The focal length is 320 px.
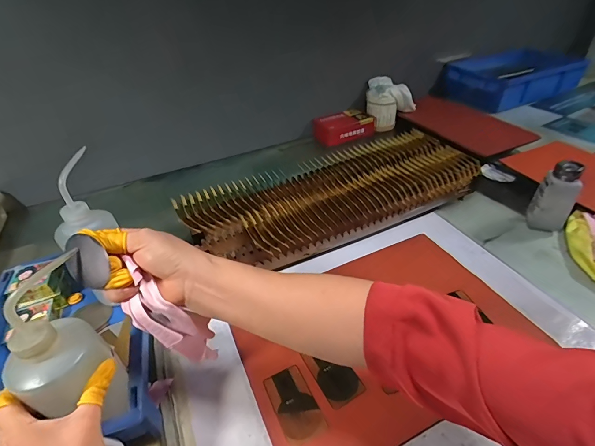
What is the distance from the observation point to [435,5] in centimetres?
101.4

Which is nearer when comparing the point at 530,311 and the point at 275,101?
the point at 530,311

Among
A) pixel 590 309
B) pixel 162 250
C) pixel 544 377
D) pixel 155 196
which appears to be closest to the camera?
pixel 544 377

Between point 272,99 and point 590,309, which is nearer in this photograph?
point 590,309

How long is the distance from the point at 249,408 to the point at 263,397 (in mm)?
21

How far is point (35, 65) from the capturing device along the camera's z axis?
94.4 cm

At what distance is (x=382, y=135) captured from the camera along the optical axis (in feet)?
3.466

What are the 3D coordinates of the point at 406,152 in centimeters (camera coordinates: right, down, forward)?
(23.1, -15.0, 68.8)

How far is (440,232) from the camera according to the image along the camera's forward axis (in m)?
0.633

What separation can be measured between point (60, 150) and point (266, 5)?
0.803 m

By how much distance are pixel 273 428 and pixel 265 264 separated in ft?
0.777

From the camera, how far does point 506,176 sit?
75.3cm

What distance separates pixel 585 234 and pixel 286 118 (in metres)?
0.905

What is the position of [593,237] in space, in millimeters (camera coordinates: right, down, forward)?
(518, 26, 567)

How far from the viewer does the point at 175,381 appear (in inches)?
16.98

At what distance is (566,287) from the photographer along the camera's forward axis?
51.9 cm

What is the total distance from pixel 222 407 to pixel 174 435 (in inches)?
2.37

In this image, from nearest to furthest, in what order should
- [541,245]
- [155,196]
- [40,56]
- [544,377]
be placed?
[544,377], [541,245], [155,196], [40,56]

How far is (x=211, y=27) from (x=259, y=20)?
6.46 inches

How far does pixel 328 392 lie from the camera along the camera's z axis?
40.2cm

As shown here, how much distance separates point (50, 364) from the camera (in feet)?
0.918

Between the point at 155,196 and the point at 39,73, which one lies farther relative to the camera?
the point at 39,73

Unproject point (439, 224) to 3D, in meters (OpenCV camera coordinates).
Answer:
(0.279, 0.003, 0.637)
